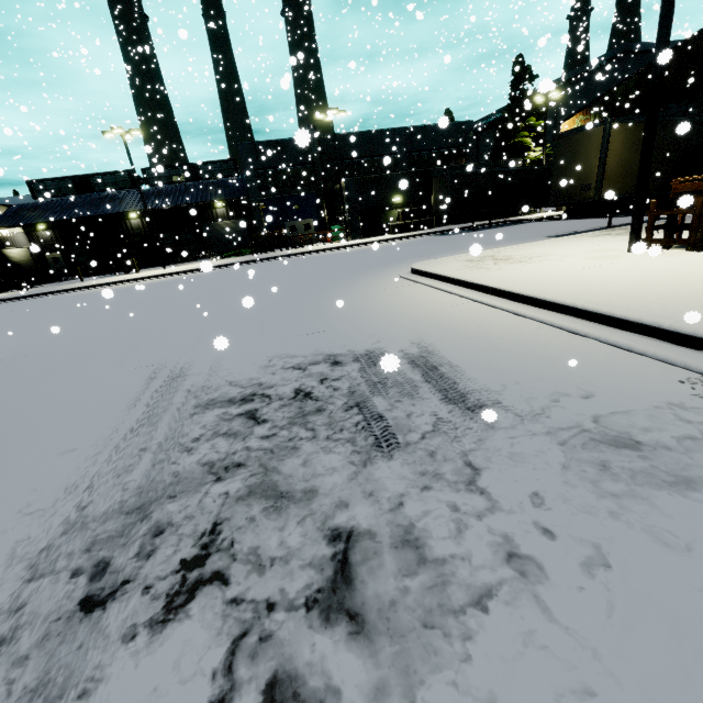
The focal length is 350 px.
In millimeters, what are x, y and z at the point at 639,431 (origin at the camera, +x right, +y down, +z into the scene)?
(2472, 683, 3014)

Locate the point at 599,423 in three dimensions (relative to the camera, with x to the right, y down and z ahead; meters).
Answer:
(2.24, 0.65, 3.19)

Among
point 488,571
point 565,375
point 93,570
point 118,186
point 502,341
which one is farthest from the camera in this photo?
point 118,186

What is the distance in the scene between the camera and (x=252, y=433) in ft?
12.5

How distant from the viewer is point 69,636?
79.7 inches

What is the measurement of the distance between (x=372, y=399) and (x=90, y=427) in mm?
3613

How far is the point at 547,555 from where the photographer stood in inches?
82.0

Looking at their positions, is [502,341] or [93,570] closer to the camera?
[93,570]

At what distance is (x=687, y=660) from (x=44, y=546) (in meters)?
4.00

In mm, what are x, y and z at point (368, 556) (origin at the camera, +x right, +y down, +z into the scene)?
(108, 1304, 2238)

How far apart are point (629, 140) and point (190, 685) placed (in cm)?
1896

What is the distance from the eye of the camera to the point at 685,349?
13.4 ft

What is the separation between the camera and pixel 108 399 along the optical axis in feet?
17.4

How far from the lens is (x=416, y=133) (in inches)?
1470

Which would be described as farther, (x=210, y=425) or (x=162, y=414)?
(x=162, y=414)

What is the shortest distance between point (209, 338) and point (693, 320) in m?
8.03

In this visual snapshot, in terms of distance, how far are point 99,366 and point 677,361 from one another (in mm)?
9114

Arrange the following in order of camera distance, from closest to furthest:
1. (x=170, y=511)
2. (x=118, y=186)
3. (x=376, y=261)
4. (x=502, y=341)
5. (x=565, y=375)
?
(x=170, y=511)
(x=565, y=375)
(x=502, y=341)
(x=376, y=261)
(x=118, y=186)

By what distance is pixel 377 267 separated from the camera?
14867mm

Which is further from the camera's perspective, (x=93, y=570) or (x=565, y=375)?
(x=565, y=375)

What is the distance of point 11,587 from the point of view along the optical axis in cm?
239

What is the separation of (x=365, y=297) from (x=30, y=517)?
789 centimetres

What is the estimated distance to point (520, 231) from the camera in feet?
70.2
